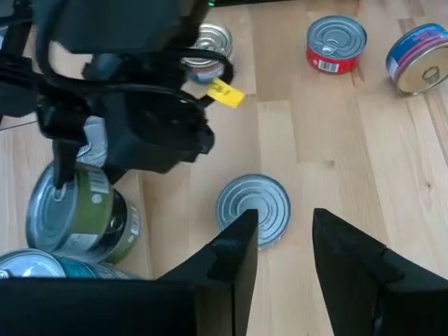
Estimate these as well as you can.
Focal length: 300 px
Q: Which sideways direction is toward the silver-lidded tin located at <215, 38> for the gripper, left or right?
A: left
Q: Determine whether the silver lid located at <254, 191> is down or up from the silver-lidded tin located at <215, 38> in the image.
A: down
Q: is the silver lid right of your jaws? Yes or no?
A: no
